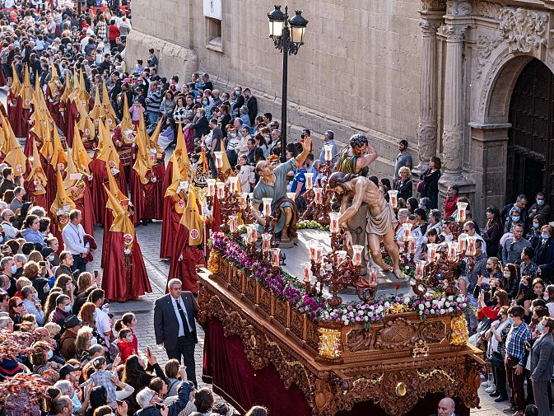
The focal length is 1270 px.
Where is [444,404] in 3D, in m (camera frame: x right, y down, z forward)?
(1.67, 1.95, 12.68)

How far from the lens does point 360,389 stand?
1326 cm

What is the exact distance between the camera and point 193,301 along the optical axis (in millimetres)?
16048

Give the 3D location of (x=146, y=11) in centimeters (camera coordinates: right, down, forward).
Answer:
(-412, -620, 4029)

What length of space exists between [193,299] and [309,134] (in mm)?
10314

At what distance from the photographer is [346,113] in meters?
27.3

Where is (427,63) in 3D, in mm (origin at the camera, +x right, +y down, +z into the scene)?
(2758, -2653, 23388)

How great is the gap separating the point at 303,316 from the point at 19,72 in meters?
28.4

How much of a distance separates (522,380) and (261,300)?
10.5ft

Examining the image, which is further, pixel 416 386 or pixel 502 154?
pixel 502 154

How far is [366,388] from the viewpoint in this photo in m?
13.3

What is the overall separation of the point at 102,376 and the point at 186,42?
25034mm

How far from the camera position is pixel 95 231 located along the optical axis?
973 inches

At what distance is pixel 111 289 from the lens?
2004cm

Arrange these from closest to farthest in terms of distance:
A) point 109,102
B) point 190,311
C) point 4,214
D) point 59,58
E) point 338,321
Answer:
point 338,321 < point 190,311 < point 4,214 < point 109,102 < point 59,58

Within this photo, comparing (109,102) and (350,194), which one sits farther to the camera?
(109,102)

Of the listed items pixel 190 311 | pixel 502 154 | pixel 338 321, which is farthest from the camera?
pixel 502 154

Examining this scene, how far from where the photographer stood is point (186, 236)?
64.2 ft

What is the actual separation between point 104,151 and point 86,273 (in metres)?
7.62

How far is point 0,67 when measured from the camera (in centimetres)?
4165

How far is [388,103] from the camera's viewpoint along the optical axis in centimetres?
2546

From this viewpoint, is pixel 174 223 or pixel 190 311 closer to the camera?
pixel 190 311

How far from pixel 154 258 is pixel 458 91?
6163 mm
